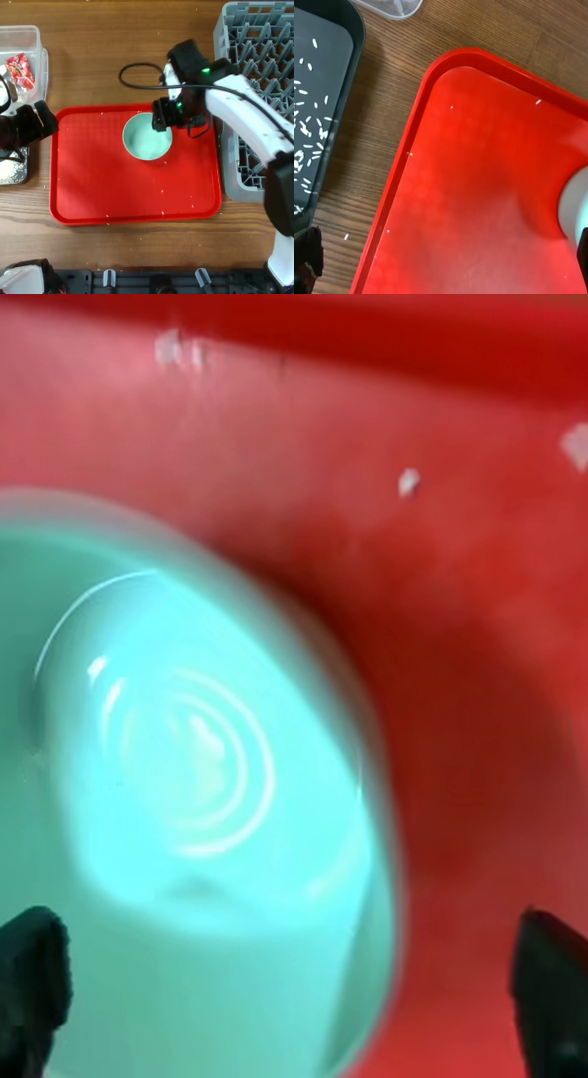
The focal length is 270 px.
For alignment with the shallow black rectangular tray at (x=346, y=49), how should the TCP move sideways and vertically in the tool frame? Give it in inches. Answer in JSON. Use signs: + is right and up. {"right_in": -3.4, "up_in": 2.0}
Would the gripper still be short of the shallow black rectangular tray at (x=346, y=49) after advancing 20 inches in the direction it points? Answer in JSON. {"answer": false}
